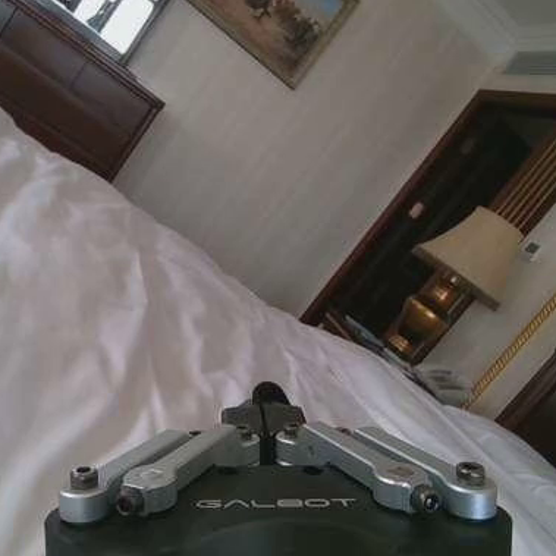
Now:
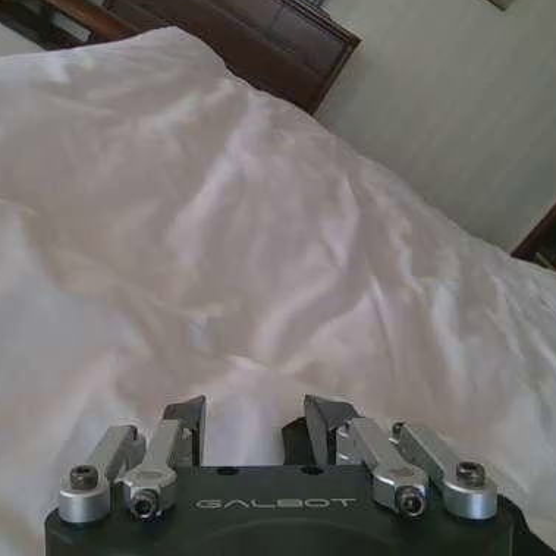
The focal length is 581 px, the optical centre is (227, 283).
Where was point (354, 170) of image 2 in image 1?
[149, 245]
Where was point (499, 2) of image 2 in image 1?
[289, 82]
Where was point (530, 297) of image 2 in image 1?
[320, 370]
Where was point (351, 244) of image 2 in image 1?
[132, 346]
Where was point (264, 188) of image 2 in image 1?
[32, 283]
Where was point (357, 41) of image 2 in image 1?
[161, 105]
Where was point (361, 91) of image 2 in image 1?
[166, 152]
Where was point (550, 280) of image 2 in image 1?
[338, 349]
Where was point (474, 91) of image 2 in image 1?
[270, 160]
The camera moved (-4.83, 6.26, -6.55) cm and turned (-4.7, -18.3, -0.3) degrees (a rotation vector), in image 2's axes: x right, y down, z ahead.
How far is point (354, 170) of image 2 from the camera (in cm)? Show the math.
Match in image 1: (149, 245)
Lens distortion: small
Corrected for the turn = (149, 245) rotated by (4.7, 18.3, 0.3) degrees = (337, 196)
Shift in y = 196 - 170 = 26 px
Pixels from centre = 196 - 283 = -87 px
Depth = (focal length * move down - pixels from centre * move ahead) / shift = (581 * 6.26 - (-87) * (-6.55)) / 26 = (3637.06 - 569.85) / 26 = 3067.21 / 26 = 118.0 cm
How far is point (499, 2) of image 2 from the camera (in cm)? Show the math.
Match in image 1: (289, 82)
Lens distortion: small
Corrected for the turn = (289, 82) rotated by (4.7, 18.3, 0.3) degrees = (498, 5)
Shift in y = 5 - 2 = 3 px, too small to triangulate
Depth by eye ~ 299.3 cm
